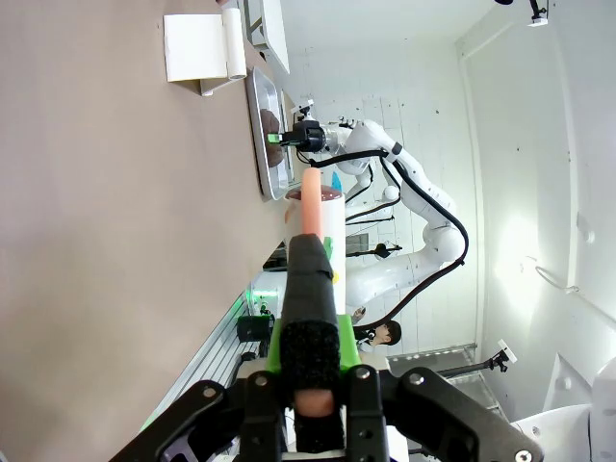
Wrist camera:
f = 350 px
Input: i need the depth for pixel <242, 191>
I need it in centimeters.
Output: 70.1 cm.
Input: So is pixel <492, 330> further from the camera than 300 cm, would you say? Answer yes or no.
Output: Yes.
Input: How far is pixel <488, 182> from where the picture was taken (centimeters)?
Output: 345.1 cm.
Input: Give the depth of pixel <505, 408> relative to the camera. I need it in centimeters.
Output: 317.4 cm.
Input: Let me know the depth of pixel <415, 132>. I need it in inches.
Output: 150.5 in.
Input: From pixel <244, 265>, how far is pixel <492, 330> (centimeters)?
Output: 387.7 cm.
